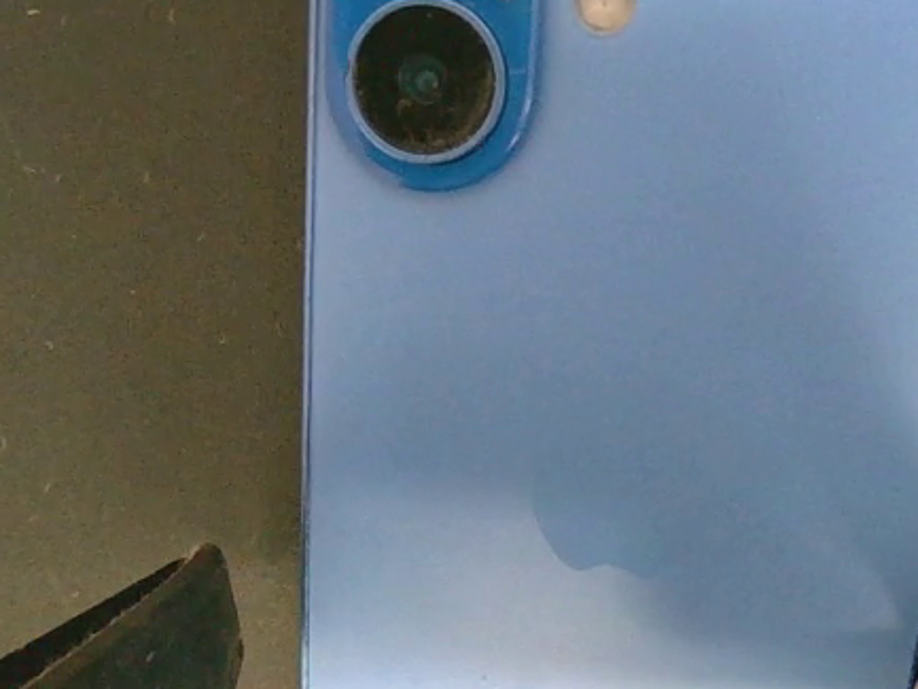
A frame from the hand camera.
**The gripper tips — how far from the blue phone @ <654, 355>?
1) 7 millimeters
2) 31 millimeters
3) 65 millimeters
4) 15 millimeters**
2

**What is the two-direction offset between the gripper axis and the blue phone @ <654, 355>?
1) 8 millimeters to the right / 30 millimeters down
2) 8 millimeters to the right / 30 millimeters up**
2

